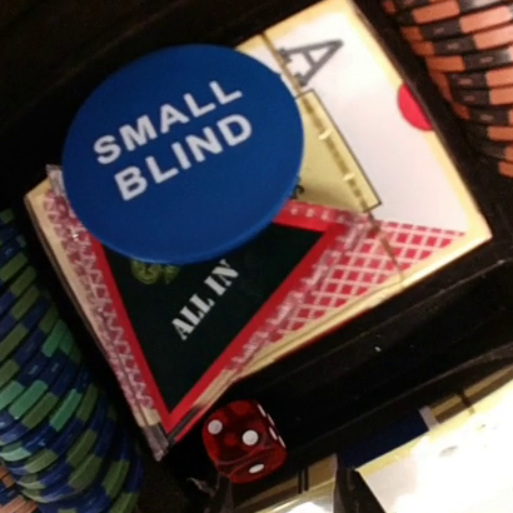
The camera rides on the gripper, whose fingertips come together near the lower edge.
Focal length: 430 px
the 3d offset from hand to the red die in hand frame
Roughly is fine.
1 cm to the left / 1 cm up / 0 cm forward.
